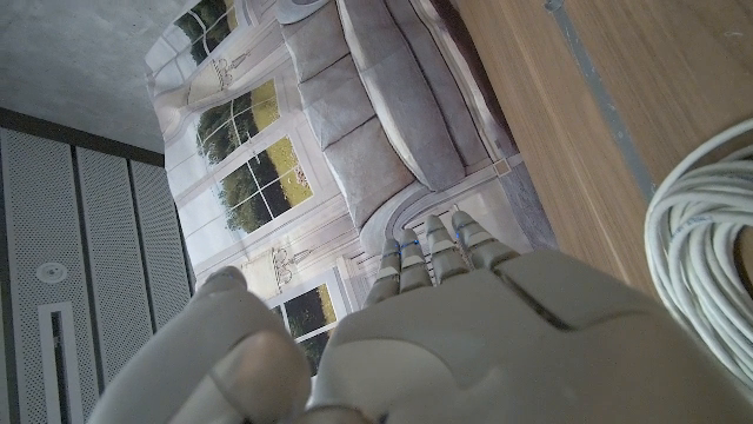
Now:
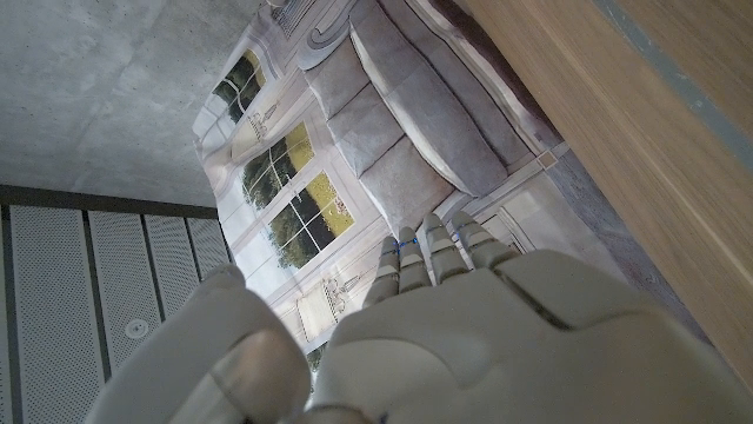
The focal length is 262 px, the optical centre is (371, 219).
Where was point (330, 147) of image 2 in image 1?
[297, 112]
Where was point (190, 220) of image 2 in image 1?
[133, 163]
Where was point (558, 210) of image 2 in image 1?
[503, 216]
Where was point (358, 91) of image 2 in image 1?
[335, 60]
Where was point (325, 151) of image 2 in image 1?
[291, 115]
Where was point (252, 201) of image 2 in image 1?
[205, 154]
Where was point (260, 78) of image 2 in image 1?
[232, 20]
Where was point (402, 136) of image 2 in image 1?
[373, 116]
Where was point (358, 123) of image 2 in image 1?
[330, 93]
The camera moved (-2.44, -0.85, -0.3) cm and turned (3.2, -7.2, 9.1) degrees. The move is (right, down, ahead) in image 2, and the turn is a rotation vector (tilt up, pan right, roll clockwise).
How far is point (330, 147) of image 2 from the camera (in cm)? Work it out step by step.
In image 1: (297, 112)
Lens distortion: small, but non-square pixels can throw off triangulation
Depth by eye ≈ 67.1 cm
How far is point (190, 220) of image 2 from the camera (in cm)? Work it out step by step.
In image 1: (133, 163)
Lens distortion: small
With the camera's turn undone = (133, 163) rotated by (-3.2, 7.2, -9.1) degrees = (184, 215)
Disparity in x = 184 - 190 = -6 px, too small to triangulate
Depth by eye ≈ 149.7 cm
